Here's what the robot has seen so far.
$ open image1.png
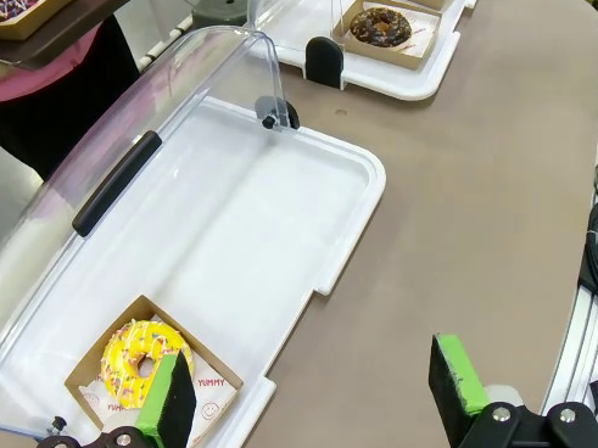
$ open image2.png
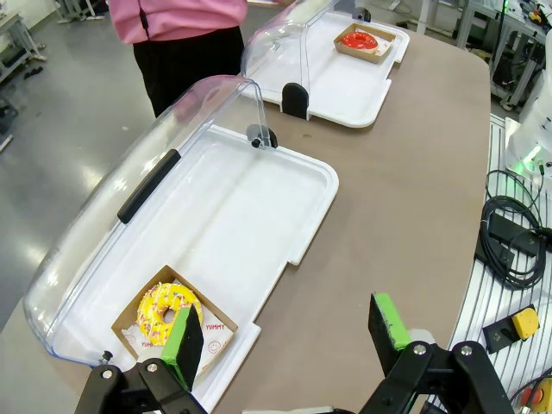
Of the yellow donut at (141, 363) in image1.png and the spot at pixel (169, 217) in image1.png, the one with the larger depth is the spot at pixel (169, 217) in image1.png.
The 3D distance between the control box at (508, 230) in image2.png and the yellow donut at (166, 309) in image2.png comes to 722 millimeters.
